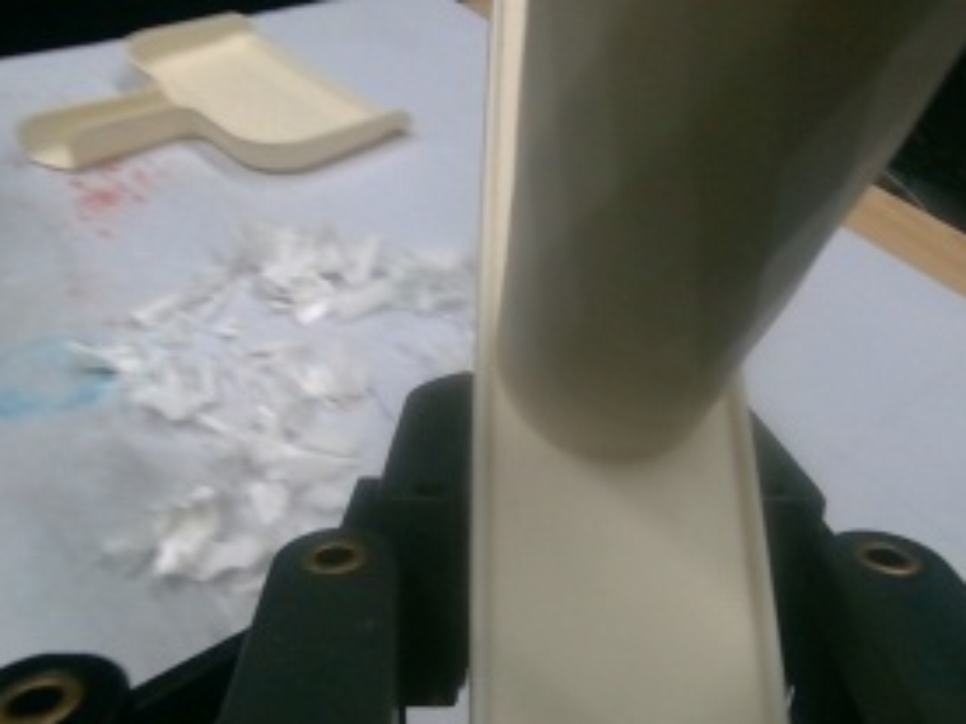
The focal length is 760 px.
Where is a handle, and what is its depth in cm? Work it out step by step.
Location: (71, 138)
Endpoints: (25, 150), (182, 111)
Size in the image = √((182 - 25)² + (150 - 111)²) = 162 px
True size ≈ 8.2 cm
Distance = focal length · true size / size in the image = 760 · 8.2 / 162 = 38.5 cm
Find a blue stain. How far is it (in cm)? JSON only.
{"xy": [36, 382], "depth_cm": 29.9}
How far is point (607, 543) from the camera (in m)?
0.077
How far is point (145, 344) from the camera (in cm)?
31.7
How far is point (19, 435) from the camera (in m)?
0.281
